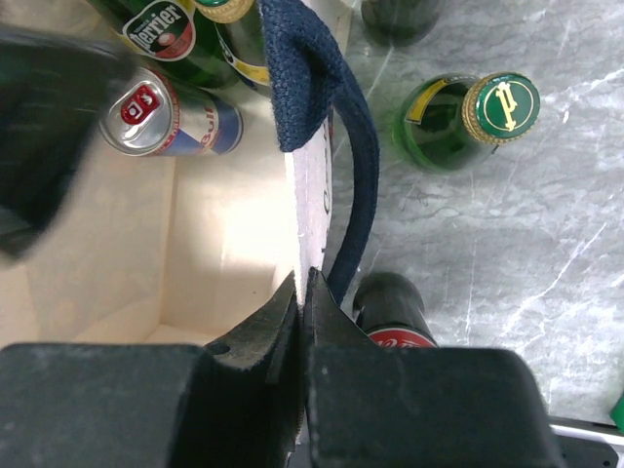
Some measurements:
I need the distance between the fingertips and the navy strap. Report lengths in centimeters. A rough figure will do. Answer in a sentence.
From the fingertips, the distance to the navy strap comes to 8 cm.
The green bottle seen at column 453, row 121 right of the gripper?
yes
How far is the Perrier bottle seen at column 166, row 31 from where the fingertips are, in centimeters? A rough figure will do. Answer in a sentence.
The gap from the gripper tips to the Perrier bottle seen at column 166, row 31 is around 18 cm.
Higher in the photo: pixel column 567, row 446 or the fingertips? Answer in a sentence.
The fingertips are higher in the photo.
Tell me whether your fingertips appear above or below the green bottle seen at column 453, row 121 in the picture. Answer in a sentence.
The fingertips appear below the green bottle seen at column 453, row 121 in the picture.
